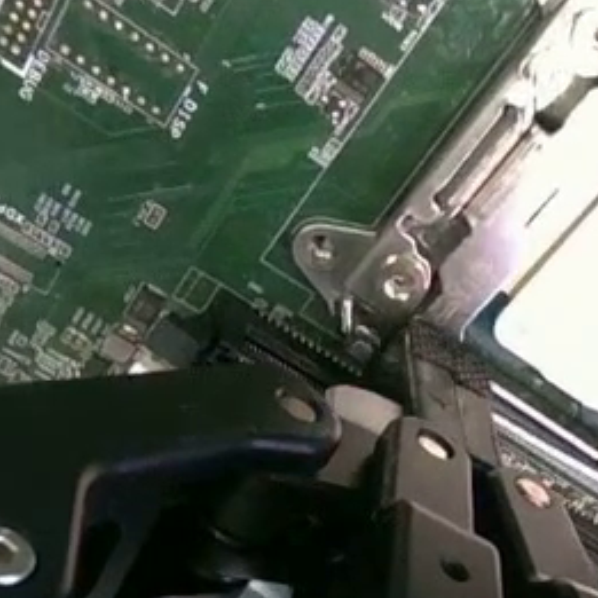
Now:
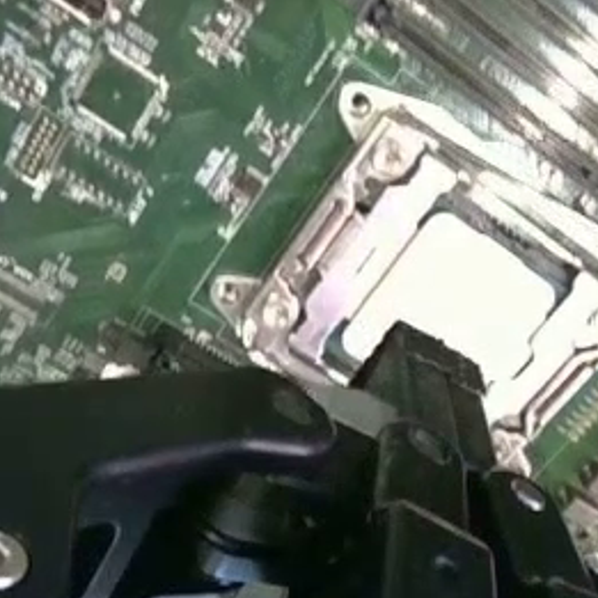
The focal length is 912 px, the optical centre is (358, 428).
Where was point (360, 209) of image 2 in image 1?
[543, 122]
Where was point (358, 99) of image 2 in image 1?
out of view
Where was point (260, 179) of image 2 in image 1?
[380, 69]
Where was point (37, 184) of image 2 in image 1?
[26, 72]
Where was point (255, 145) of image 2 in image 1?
[375, 11]
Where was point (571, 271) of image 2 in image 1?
out of view
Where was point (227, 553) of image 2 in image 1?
moved
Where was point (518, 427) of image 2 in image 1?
out of view
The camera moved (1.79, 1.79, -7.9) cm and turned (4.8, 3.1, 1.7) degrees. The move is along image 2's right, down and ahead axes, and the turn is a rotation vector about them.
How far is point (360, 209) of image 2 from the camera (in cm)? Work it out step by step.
Same point in image 1: (543, 122)
Lens distortion: small
Without the rotation = (543, 122) rotated by (-4.8, -3.1, -1.7) degrees = (481, 203)
Parallax in x = 481 - 360 = 121 px
Pixels from centre = 481 - 358 = 123 px
Depth = (focal length × move right - pixels from centre × move ahead) / parallax = (912 × 1.79 - 123 × (-7.9)) / 121 = (1632.48 - (-971.7)) / 121 = 2604.18 / 121 = 21.5 cm
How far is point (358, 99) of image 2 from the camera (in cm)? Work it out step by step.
Same point in image 1: out of view, so can't triangulate
Estimated depth ≈ 20.8 cm
